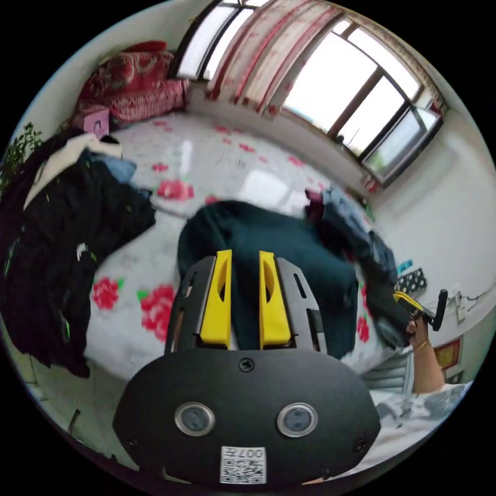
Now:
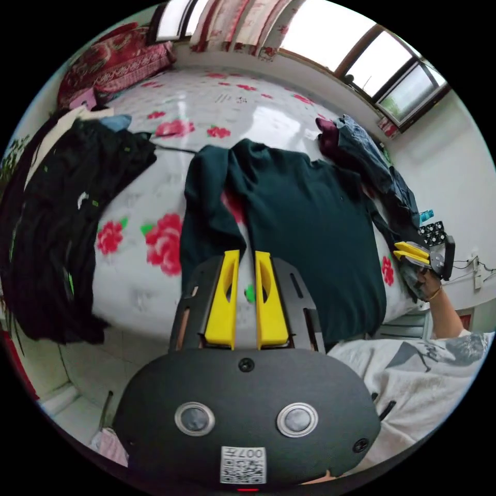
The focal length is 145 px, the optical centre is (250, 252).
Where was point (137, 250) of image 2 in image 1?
[132, 313]
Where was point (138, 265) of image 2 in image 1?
[133, 327]
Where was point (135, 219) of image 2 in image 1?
[131, 282]
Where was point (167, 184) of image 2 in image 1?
[163, 253]
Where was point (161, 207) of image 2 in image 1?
[157, 276]
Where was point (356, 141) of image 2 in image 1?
[339, 216]
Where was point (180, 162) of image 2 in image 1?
[177, 230]
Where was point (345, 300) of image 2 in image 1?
hidden
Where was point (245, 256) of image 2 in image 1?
hidden
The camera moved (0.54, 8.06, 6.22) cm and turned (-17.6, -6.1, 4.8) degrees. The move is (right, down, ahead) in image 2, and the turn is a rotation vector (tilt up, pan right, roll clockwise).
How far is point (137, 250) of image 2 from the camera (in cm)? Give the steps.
In image 1: (132, 313)
Lens distortion: too large to triangulate
Depth ≈ 25.6 cm
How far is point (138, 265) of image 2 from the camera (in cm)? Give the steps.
In image 1: (133, 327)
Lens distortion: too large to triangulate
Depth ≈ 24.8 cm
